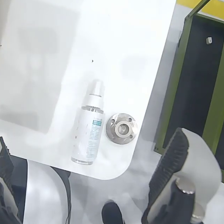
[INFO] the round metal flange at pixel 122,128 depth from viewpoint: 30.8 cm
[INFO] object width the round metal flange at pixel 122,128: 5.8 cm
